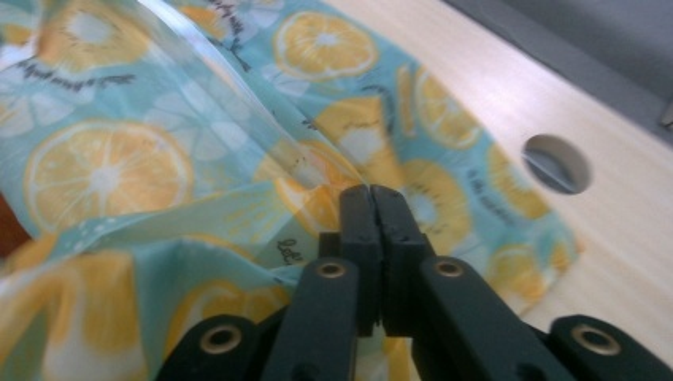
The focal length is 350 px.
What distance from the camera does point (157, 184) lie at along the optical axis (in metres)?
0.124

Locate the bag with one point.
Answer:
[102, 170]

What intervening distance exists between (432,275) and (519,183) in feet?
0.443

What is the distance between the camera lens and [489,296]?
0.062 m

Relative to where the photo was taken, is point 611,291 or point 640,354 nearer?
point 640,354

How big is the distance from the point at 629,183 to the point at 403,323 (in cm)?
23.5

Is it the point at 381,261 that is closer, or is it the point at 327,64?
the point at 381,261

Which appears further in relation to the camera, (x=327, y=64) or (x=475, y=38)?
(x=475, y=38)

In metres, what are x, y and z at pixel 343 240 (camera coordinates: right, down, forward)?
(0.002, 0.011, 0.078)

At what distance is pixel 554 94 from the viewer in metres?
0.260

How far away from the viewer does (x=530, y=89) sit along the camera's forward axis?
26.0cm

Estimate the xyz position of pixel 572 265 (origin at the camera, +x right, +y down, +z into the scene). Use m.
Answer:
(0.133, 0.043, 0.193)

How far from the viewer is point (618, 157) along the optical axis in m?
0.236

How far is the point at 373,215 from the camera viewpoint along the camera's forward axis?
0.091 meters

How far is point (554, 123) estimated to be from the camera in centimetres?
24.6

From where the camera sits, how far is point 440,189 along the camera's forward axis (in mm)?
165

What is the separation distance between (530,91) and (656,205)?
110 millimetres

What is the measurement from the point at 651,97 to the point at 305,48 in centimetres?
158.2
